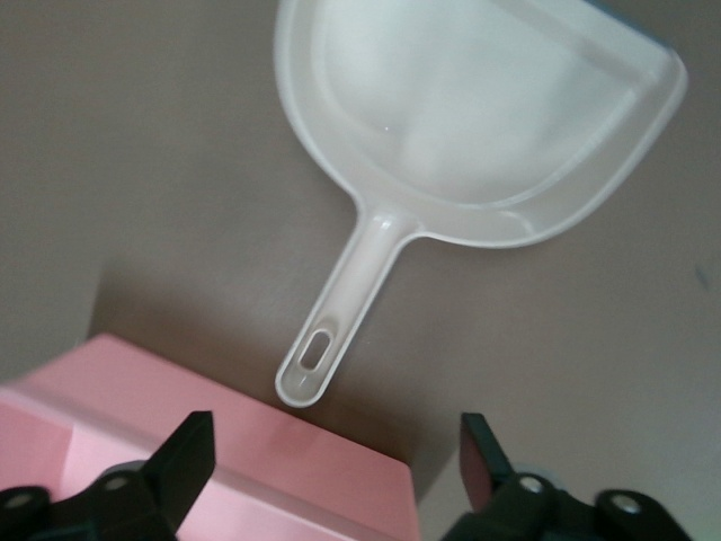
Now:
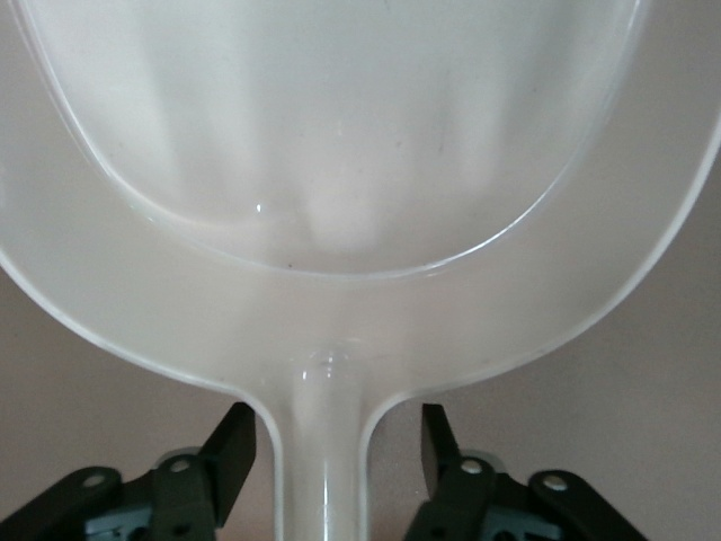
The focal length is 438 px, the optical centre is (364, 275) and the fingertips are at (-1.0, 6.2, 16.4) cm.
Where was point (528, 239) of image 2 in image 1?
[507, 209]
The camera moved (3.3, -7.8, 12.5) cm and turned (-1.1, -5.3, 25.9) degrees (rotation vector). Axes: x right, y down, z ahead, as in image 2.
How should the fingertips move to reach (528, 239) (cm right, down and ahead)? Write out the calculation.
Same point in image 1: (507, 209)
Lens distortion: small
With the camera's turn undone = (507, 209) rotated by (1.1, 5.3, -25.9) degrees = (505, 131)
Parallax in y = 131 - 239 = -108 px
Pixels from centre = 131 - 275 = -144 px
Depth = (focal length * move down - pixels from centre * move ahead) / parallax = (438 * (-7.8) - (-144) * 12.5) / (-108) = (-3416.4 - (-1800)) / (-108) = -1616.4 / (-108) = 15.0 cm
Right of the camera = (x - centre x) * depth / focal length = (528 - 364) * 15.0 / 438 = 5.6 cm
Down from the camera = (y - centre y) * depth / focal length = (239 - 275) * 15.0 / 438 = -1.2 cm
Offset = (right, down, depth) - fingertips = (5.6, -1.2, 15.0) - (-1.0, 6.2, 16.4) = (6.6, -7.4, -1.4) cm
If I closed now, would that point be between the fingertips? no
